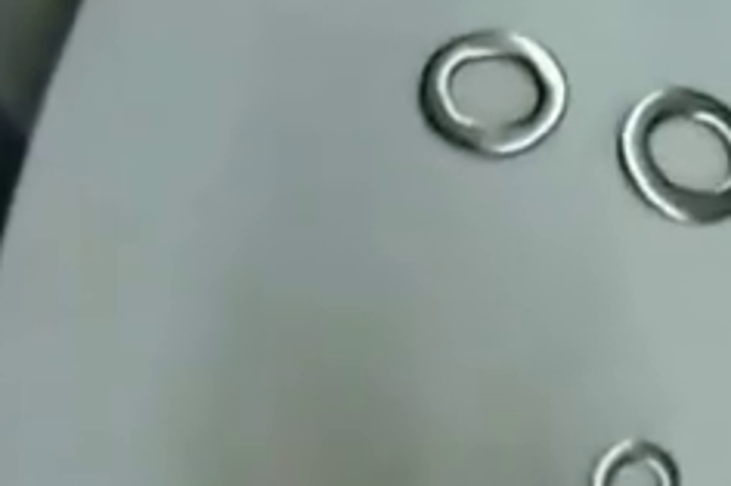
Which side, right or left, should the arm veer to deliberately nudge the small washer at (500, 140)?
right
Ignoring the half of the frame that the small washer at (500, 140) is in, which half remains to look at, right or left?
left
